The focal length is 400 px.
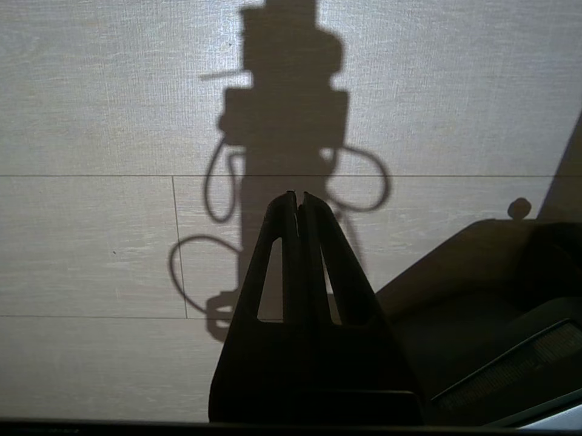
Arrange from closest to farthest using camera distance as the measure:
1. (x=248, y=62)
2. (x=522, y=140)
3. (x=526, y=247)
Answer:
(x=248, y=62), (x=522, y=140), (x=526, y=247)

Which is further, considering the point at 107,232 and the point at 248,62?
the point at 107,232

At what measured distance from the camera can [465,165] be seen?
1.477 ft

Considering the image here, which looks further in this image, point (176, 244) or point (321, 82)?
point (176, 244)

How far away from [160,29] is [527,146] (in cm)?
40.3

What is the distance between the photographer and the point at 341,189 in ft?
1.486

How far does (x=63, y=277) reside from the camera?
48.0 centimetres

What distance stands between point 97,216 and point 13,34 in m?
0.202

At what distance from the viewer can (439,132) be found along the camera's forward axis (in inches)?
17.08

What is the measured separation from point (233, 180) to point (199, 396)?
0.335 m

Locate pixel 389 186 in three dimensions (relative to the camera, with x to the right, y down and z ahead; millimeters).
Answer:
(110, -35, 455)

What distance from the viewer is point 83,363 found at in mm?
534

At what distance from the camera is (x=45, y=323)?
506 millimetres

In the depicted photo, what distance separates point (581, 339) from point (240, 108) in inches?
13.59

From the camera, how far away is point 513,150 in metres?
0.446

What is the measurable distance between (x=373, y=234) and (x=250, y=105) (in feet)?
0.676

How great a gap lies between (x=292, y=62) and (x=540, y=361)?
0.329 metres

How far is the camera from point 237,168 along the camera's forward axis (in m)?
0.436

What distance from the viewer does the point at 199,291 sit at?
0.496 m

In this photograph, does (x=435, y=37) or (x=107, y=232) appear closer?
(x=435, y=37)

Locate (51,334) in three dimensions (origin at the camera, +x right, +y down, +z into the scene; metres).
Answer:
(-0.329, 0.160, 0.514)

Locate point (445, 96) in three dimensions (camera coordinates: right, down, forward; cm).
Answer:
(15.8, -12.5, 41.9)

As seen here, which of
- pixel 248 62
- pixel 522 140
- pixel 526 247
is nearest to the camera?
pixel 248 62
